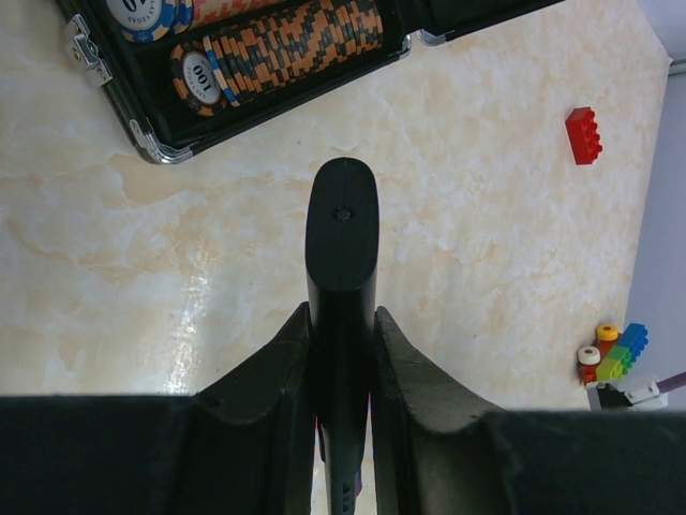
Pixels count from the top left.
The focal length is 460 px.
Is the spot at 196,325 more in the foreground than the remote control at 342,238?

Nope.

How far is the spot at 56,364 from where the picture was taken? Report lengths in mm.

It's about 239 mm away.

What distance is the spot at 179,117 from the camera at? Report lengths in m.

Approximately 0.244 m.

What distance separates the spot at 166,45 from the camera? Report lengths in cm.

Approximately 23.5 cm.

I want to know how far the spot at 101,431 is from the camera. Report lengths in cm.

It's about 3.3 cm away.

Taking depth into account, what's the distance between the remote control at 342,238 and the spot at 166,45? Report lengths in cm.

roughly 19.6 cm

